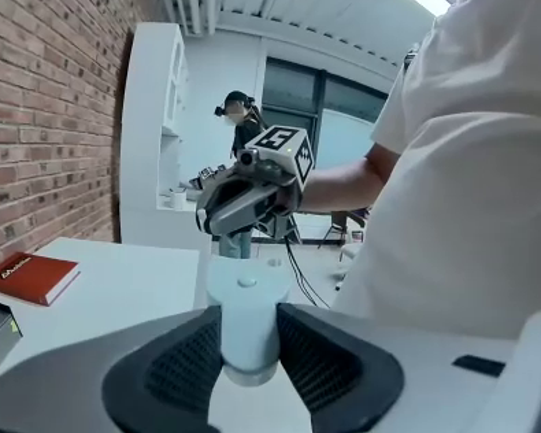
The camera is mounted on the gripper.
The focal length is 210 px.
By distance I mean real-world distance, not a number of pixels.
The distance of the spot at pixel (129, 37) from the spot at pixel (365, 191) is about 157 cm.
The camera sees the spot at pixel (119, 213) at a depth of 120 cm.
In the real scene, the spot at pixel (277, 310) and the spot at pixel (338, 243) are separated by 321 cm, point to point.
Measured from the camera, the farther of the spot at pixel (78, 340) and the spot at pixel (129, 37) is the spot at pixel (129, 37).
